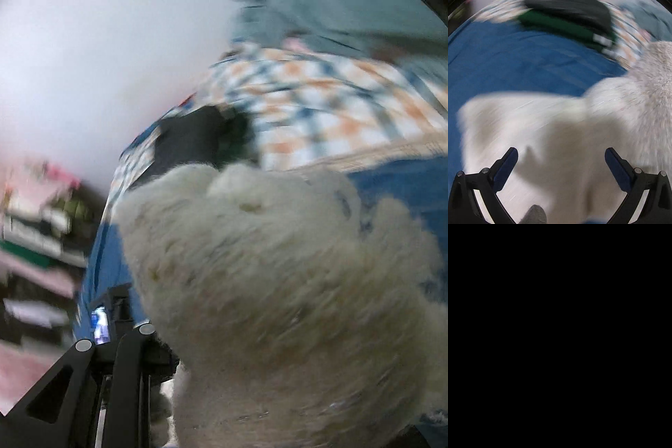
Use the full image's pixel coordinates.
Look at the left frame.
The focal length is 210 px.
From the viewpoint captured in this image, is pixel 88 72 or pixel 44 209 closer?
pixel 88 72

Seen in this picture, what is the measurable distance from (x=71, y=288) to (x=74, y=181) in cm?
98.8

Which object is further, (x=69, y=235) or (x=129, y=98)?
(x=69, y=235)

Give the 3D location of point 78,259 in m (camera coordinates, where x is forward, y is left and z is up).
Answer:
(1.541, 1.259, -0.299)

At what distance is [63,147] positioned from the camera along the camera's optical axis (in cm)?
129.9

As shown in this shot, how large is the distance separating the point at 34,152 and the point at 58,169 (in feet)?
1.017

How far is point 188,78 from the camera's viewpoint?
1.013 meters

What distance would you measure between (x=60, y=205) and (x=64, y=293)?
0.778m

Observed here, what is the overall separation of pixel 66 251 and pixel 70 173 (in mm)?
693

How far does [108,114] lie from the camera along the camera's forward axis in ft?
3.818

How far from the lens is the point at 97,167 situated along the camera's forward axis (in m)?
1.520

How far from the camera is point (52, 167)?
1433 mm

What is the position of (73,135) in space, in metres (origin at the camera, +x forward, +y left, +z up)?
(1.239, 1.119, 0.710)

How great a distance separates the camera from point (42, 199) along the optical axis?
4.278 feet

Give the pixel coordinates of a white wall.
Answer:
[67, 69]

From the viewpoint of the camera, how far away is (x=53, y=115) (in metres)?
1.058

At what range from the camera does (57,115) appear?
1071 millimetres

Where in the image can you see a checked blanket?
[326, 103]
